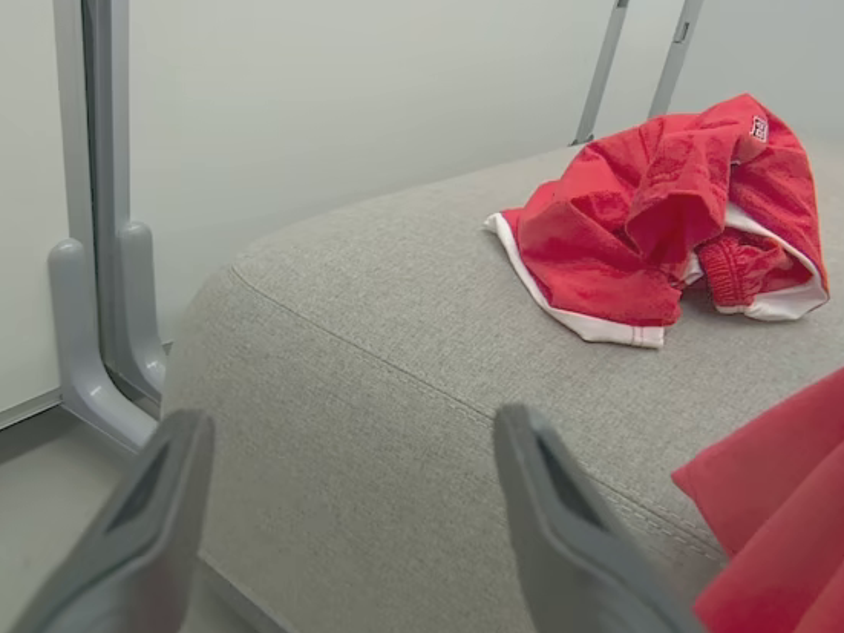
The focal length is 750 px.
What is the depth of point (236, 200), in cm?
88.3
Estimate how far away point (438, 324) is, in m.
0.44
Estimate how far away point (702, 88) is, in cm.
134.7
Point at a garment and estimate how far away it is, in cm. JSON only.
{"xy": [679, 203], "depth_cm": 37.4}
